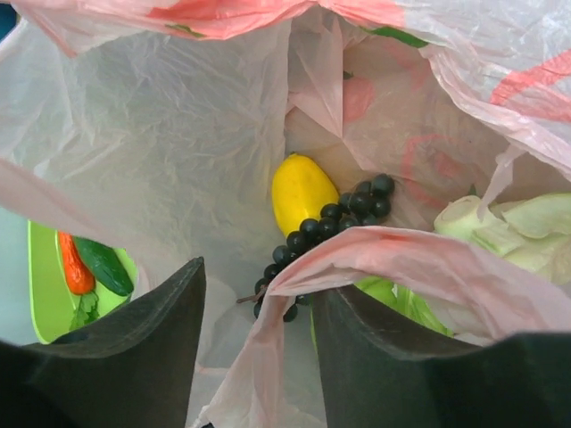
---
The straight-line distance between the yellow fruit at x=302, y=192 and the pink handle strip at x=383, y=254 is 9.2 in.
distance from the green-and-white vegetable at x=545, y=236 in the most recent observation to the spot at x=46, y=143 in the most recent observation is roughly 10.1 in
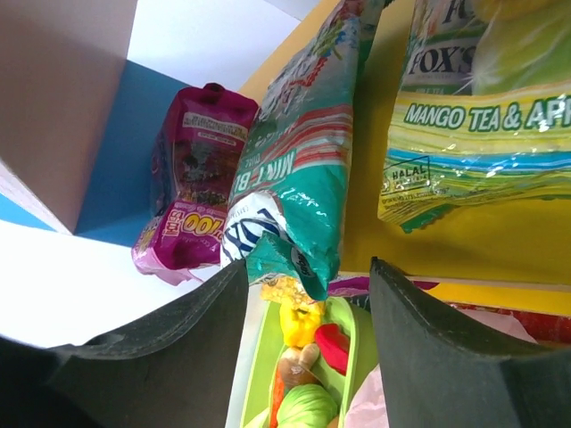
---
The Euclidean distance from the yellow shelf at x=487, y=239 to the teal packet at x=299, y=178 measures 2.6 in.
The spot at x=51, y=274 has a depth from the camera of 22.1 in.
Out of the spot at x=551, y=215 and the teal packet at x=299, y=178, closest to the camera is the spot at x=551, y=215.
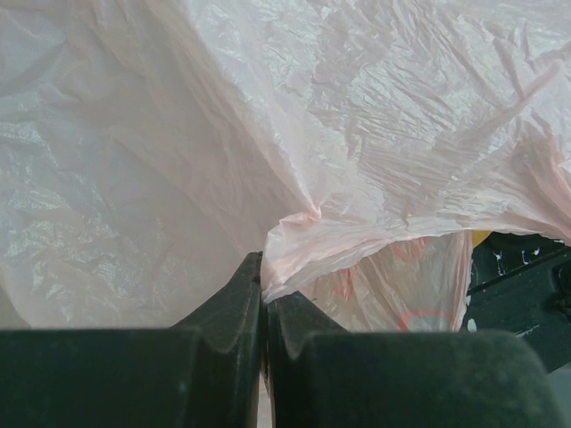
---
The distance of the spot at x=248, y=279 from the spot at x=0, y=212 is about 7.8 in.
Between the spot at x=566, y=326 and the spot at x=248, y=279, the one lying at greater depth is the spot at x=566, y=326.
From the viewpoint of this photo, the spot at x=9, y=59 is 9.1 in away.
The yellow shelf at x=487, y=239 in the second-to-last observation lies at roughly 4.3 in from the camera.
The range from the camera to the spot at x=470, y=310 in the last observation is 16.6 in.
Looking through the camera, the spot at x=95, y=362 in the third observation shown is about 1.2 in away.
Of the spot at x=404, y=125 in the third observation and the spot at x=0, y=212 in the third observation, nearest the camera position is the spot at x=404, y=125 in the third observation.
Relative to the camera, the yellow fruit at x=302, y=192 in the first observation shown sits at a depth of 13.7 in.
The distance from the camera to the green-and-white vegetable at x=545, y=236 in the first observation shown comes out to 8.2 in.
